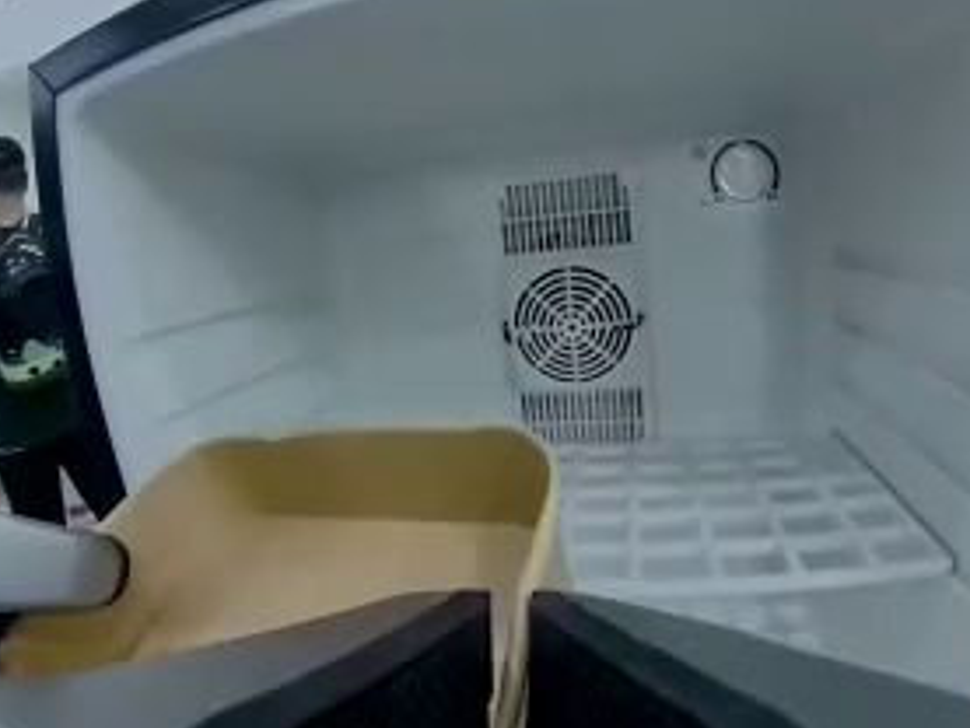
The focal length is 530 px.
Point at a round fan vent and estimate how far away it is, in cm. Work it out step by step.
Pixel: (569, 320)
Edges: (530, 281), (614, 365)
Size in the image = √((614 − 530)² + (365 − 281)²) = 119 px
Physical size ≈ 8.1 cm
Depth = focal length × physical size / size in the image = 530 × 8.1 / 119 = 36.1 cm
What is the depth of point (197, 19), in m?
0.155
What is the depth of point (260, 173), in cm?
30.2
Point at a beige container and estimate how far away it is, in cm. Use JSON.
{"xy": [250, 537], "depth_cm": 18.3}
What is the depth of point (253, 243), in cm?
29.9
